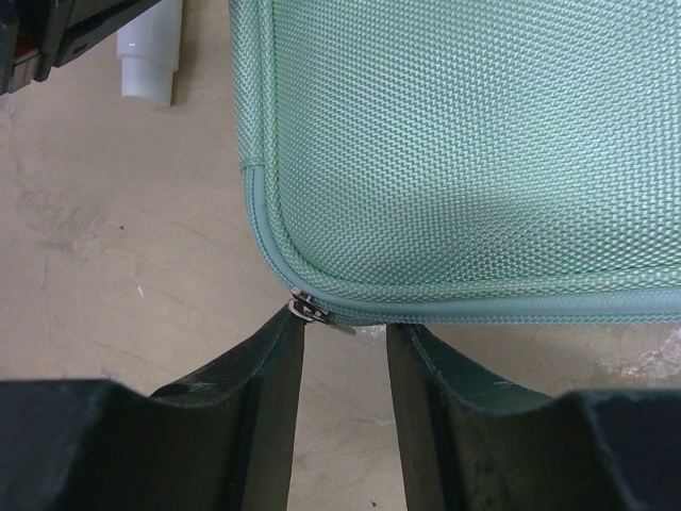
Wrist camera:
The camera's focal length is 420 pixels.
Distance of the surface at <350, 18> from the lens?
Answer:
4.7 inches
Compute the norm of the vector from the surface at <655, 60> to the surface at <216, 27>.
Answer:
8.5 inches
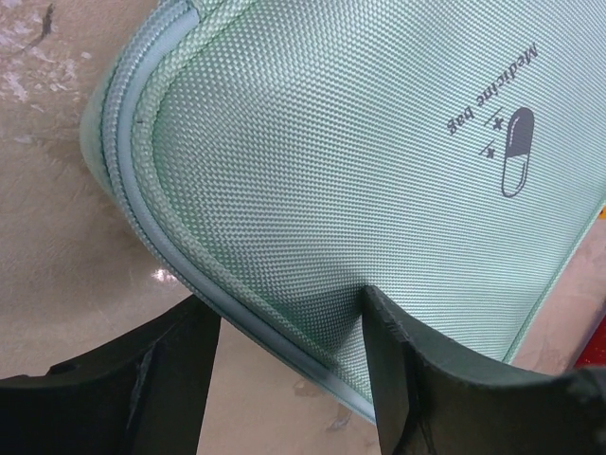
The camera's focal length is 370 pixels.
Distance of the surface at <89, 284> from the lens?
Answer:
6.5 inches
Compute the norm of the vector from the surface at <482, 305> to the surface at <297, 105>.
Answer:
5.6 inches
